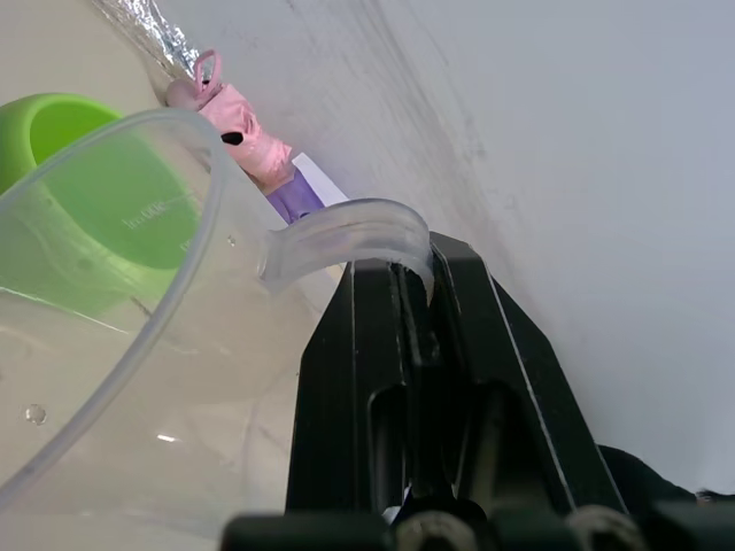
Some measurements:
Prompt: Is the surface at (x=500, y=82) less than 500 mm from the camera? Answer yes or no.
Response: no

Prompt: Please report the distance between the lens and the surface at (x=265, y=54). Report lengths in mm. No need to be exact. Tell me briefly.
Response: Depth: 663 mm.

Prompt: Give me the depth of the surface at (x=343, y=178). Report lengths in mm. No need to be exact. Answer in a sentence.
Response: It's 746 mm away.

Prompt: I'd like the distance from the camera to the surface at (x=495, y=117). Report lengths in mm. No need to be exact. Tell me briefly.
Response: 700 mm, roughly.

